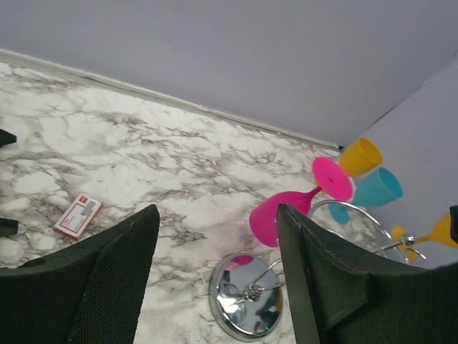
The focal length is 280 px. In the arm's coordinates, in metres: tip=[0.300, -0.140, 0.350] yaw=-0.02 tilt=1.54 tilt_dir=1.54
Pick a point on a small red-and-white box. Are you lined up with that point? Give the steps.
Small red-and-white box: at (84, 207)
Spot straight below the gripper: (107, 323)
Error right in the picture ~ -0.076 m
Error up in the picture ~ 0.152 m
Picture right, in the arm's axes = (cos(yaw), sin(yaw)) = (cos(-0.02), sin(-0.02)) = (1.000, -0.020)
Picture up, in the arm's axes = (-sin(yaw), cos(yaw)) = (0.020, 1.000)
Move = error right * picture right + error up * picture up = -0.076 * (1.000, -0.020) + 0.152 * (0.020, 1.000) = (-0.073, 0.154) m
New position = tip + move = (0.300, -0.140) + (-0.073, 0.154) = (0.227, 0.014) m
Length of the move = sqrt((-0.073)**2 + 0.154**2) = 0.170 m
Lined up (within 0.02 m)? 0.170 >= 0.02, so no
